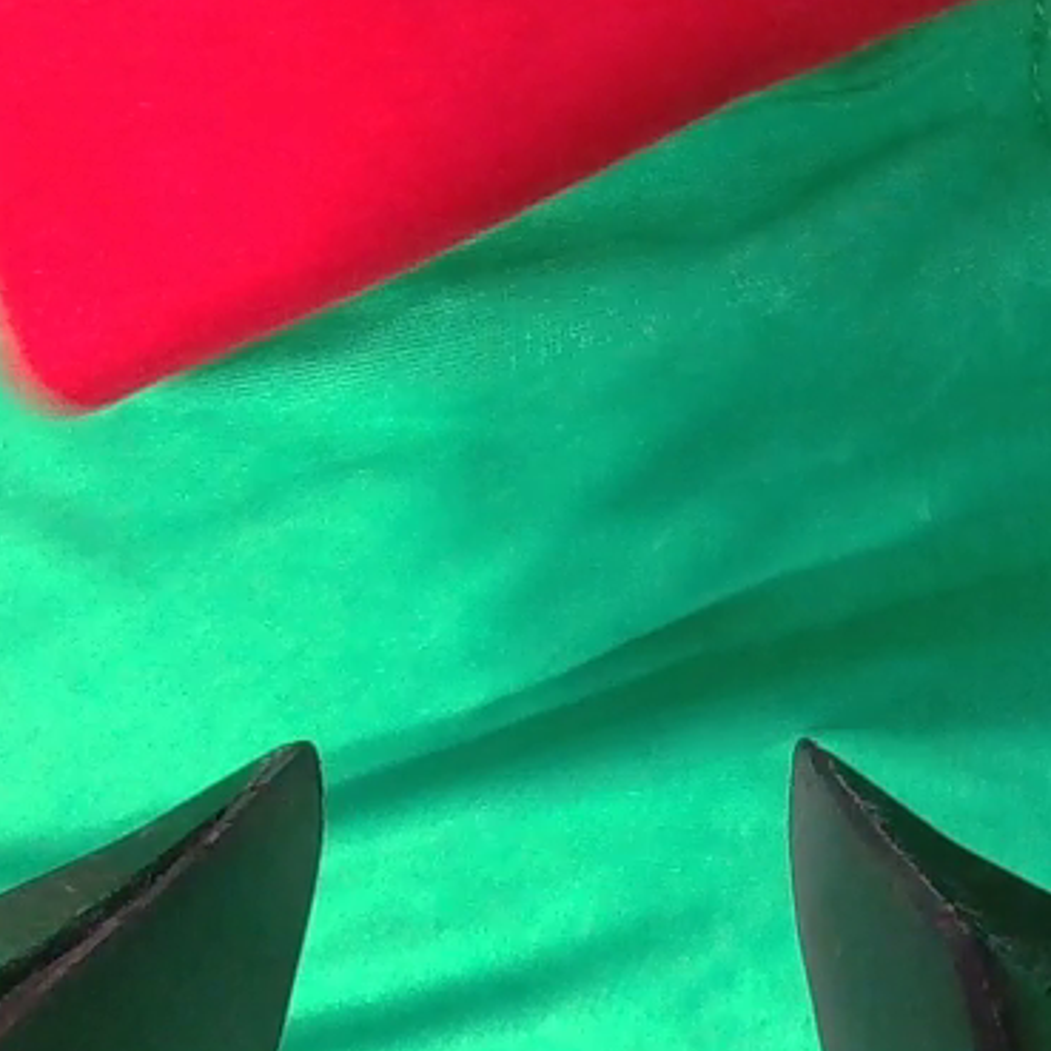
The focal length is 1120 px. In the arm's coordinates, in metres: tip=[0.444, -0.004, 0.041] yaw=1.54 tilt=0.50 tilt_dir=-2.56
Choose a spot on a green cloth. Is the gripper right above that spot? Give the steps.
Green cloth: at (961, 417)
Where the gripper would land: (606, 681)
Offset right in the image ≈ 0.046 m
Offset up in the image ≈ 0.045 m
Image right, in the arm's axes = (cos(yaw), sin(yaw)) = (cos(1.54), sin(1.54)) = (0.031, 1.000)
Image up, in the arm's axes = (-sin(yaw), cos(yaw)) = (-1.000, 0.031)
Move = offset right · image right + offset up · image up = 0.046 · (0.031, 1.000) + 0.045 · (-1.000, 0.031) = (-0.044, 0.047) m
Goal = tip + move = (0.444, -0.004) + (-0.044, 0.047) = (0.400, 0.043) m
Length of the move = √((-0.044)² + 0.047²) = 0.064 m
Lined up (within 0.02 m)? 0.064 ≥ 0.02, so no
